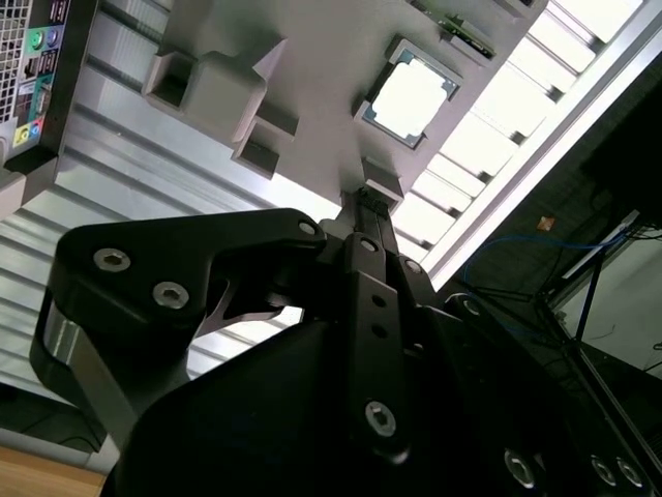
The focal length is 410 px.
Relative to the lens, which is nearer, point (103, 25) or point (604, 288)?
point (103, 25)

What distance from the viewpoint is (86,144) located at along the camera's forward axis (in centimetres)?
33.3

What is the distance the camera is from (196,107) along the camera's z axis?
173 millimetres

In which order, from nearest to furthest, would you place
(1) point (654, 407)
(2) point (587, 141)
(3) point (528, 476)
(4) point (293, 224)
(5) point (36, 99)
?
(3) point (528, 476), (4) point (293, 224), (5) point (36, 99), (2) point (587, 141), (1) point (654, 407)

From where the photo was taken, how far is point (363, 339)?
0.082m

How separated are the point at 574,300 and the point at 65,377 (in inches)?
58.37

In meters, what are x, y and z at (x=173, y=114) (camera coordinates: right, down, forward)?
(-0.116, -0.099, 0.302)

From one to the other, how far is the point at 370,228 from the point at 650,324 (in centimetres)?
163.8

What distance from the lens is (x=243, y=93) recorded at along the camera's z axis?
172 mm

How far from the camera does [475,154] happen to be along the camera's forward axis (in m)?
0.338

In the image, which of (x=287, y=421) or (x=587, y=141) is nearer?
(x=287, y=421)

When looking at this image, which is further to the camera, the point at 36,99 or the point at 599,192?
the point at 599,192

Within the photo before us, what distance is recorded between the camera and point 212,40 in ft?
0.936

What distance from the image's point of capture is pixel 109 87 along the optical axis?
30.9 centimetres

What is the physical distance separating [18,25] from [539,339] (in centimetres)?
159.4

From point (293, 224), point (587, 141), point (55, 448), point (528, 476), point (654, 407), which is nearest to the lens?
point (528, 476)

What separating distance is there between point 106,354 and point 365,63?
27.4cm

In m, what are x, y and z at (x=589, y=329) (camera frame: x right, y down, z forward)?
(0.887, 0.281, 1.386)

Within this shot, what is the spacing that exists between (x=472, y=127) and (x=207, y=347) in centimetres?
34.9

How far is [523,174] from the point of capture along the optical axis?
0.343 m

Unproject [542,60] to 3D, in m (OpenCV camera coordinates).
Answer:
(0.157, -0.138, 0.299)

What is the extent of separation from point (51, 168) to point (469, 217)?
34.9 centimetres

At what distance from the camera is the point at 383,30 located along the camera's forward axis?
28.1cm
